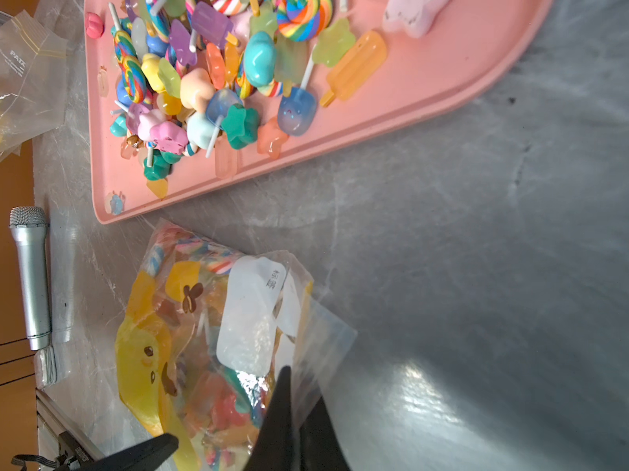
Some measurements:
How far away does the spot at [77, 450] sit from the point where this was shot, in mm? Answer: Somewhere near 366 mm.
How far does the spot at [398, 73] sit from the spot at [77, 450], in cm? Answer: Just about 57.9 cm.
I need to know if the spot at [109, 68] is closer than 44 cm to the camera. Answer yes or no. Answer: yes
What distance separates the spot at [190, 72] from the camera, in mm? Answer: Roughly 155 mm from the viewpoint.
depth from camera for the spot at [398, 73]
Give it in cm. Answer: Looks like 11.4 cm.
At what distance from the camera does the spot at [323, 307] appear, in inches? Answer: That's 5.6 in.
